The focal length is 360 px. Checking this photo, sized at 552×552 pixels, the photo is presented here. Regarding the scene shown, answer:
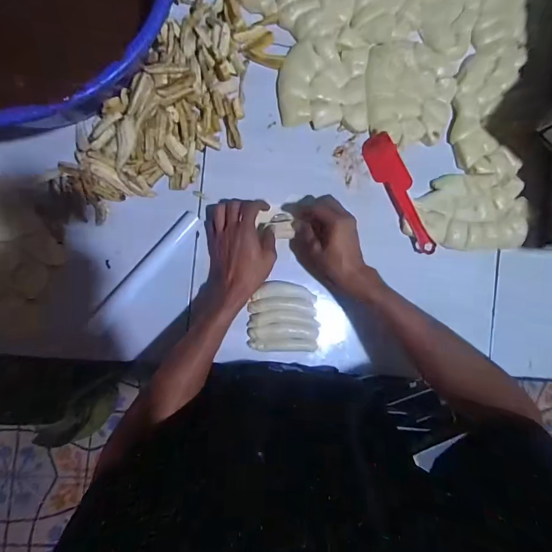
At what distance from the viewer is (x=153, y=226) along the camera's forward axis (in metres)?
0.527

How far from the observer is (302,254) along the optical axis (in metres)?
0.532

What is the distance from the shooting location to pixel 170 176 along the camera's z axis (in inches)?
20.47

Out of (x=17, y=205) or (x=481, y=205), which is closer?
(x=17, y=205)

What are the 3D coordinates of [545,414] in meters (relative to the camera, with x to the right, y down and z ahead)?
(1.271, 0.650, 1.695)

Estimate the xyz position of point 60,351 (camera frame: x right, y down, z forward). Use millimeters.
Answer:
(-310, 108, 518)

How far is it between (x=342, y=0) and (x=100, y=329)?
0.612 meters

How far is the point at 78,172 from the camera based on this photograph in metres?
0.495

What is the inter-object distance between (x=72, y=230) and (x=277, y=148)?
12.61 inches

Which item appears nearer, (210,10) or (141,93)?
(141,93)

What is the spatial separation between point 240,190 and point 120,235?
0.188 metres

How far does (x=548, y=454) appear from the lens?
1.158ft

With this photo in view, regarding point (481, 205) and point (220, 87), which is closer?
point (220, 87)

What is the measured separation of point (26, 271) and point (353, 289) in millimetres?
457

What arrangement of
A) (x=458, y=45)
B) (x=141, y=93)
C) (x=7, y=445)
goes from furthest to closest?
1. (x=7, y=445)
2. (x=458, y=45)
3. (x=141, y=93)

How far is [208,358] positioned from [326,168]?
334 mm

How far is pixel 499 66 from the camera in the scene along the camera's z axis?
1.915 feet

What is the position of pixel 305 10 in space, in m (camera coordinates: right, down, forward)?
(0.043, -0.396, 0.537)

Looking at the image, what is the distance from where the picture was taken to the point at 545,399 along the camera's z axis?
1.665 m

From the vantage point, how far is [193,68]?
0.511 meters

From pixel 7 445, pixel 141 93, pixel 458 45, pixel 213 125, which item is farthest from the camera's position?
pixel 7 445

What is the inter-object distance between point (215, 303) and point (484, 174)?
0.477 metres

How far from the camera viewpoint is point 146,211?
52.2 cm
